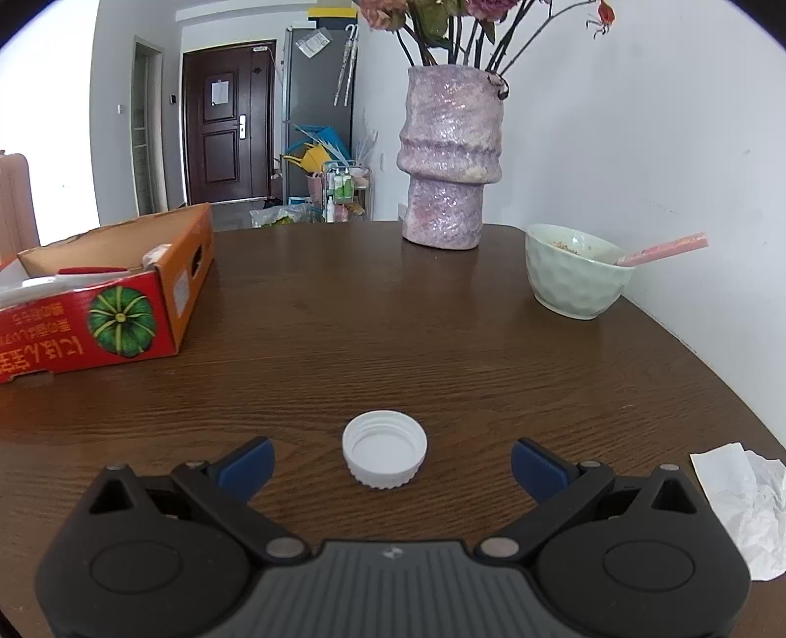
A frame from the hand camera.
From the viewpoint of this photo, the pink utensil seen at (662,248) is 9.8 in away.
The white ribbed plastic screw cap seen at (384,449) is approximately 1.6 in in width.
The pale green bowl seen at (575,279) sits 11.5 in from the camera.
